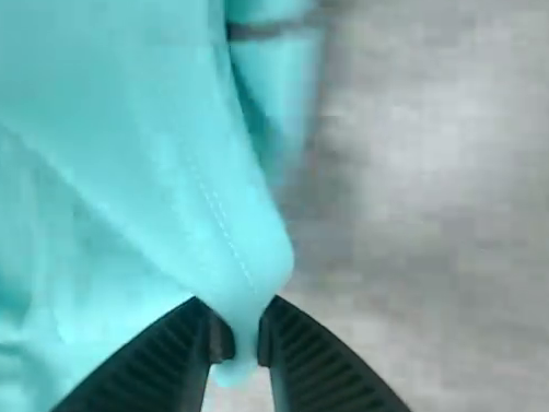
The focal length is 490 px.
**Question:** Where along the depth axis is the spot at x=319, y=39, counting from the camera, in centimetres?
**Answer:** 12.1 centimetres.

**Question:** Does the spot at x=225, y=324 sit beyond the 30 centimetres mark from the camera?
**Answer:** No.

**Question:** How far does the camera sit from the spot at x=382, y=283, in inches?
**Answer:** 6.2 inches.

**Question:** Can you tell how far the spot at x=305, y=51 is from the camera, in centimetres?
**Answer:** 12.0 centimetres.

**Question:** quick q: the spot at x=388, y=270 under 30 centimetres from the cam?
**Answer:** Yes.

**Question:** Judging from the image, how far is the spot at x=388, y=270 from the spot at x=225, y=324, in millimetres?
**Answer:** 58 millimetres.

